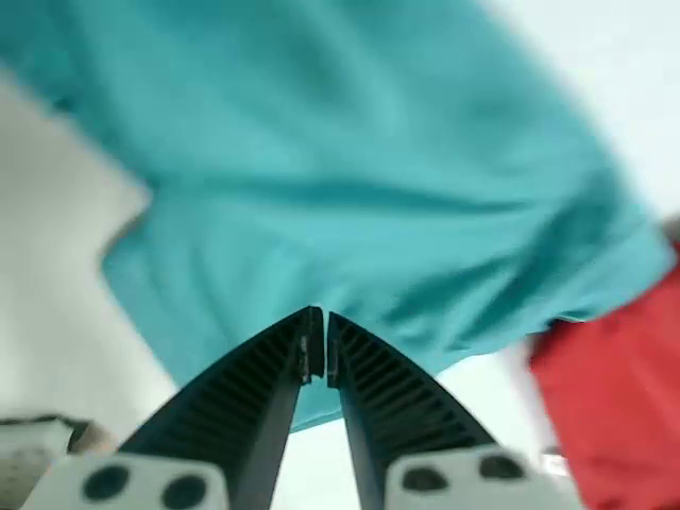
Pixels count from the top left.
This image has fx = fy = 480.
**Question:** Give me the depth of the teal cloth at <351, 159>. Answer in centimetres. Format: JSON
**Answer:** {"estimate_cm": 19.0}

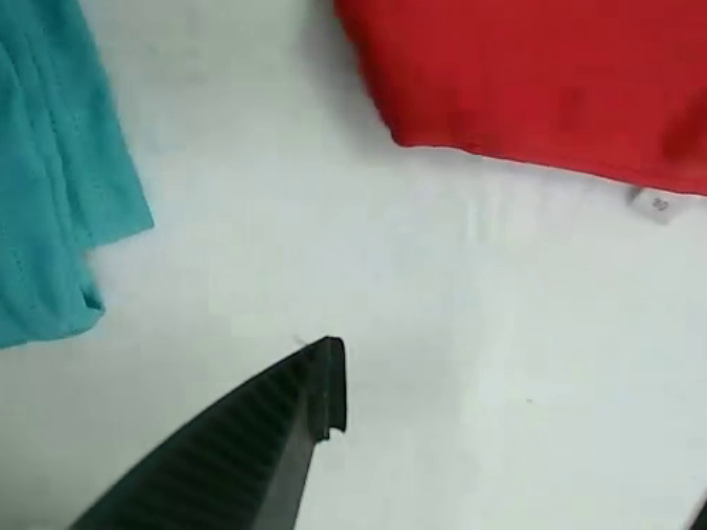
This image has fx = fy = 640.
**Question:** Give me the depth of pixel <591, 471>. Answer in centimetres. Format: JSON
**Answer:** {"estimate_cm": 21.5}

